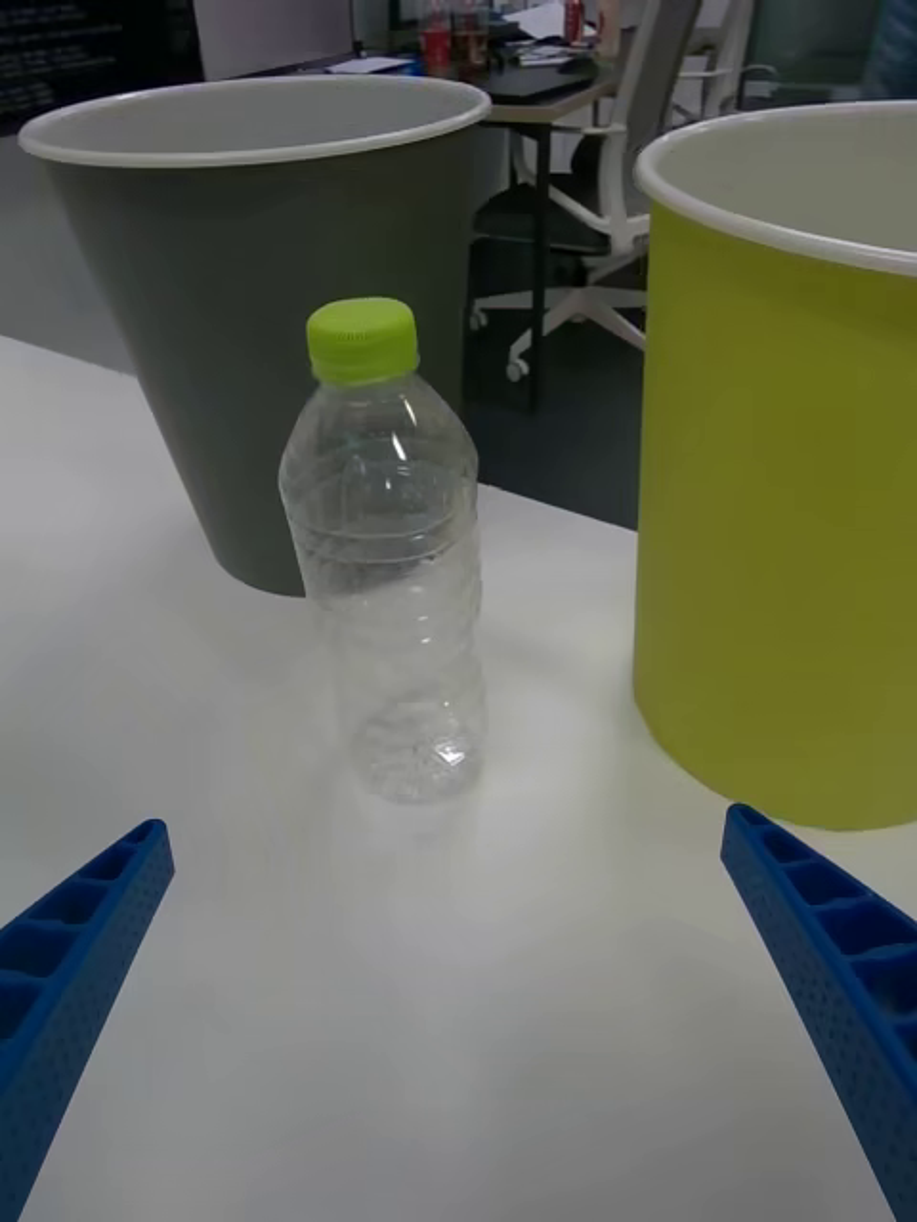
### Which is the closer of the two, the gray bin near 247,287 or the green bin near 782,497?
the green bin

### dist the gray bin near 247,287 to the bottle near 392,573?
around 14.7 centimetres

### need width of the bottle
around 6.2 centimetres

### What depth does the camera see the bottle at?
around 24.1 centimetres

